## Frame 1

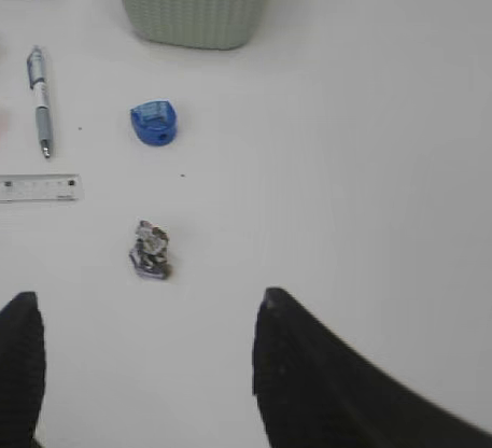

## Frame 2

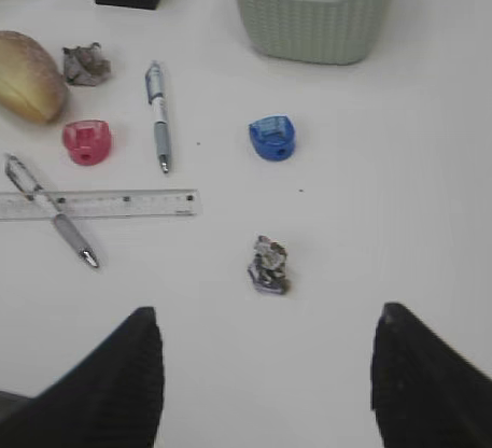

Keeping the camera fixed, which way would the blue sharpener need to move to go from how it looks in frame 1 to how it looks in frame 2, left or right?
right
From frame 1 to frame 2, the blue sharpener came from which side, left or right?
left
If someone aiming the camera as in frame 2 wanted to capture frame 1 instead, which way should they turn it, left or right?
right
